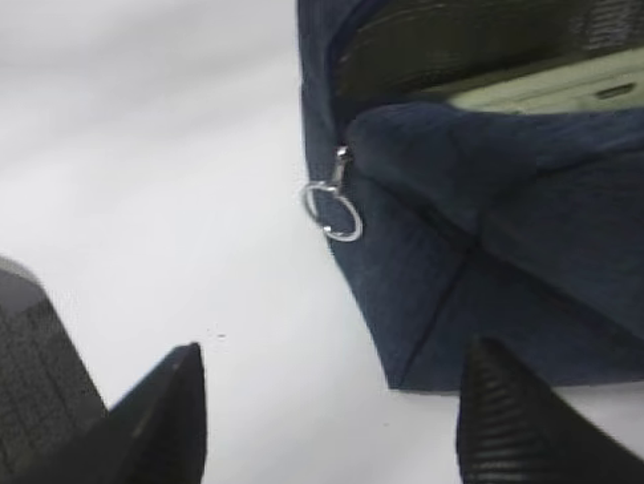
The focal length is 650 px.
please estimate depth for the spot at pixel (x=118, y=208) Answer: 35.9 cm.
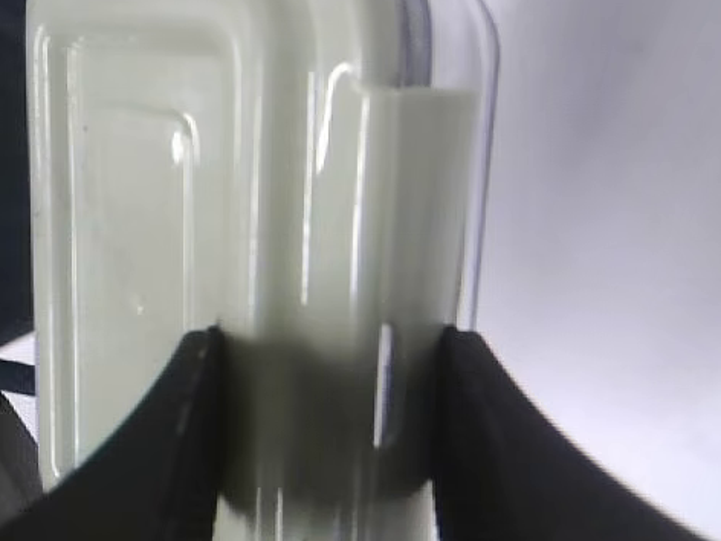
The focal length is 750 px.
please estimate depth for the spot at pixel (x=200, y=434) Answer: 9.2 cm.
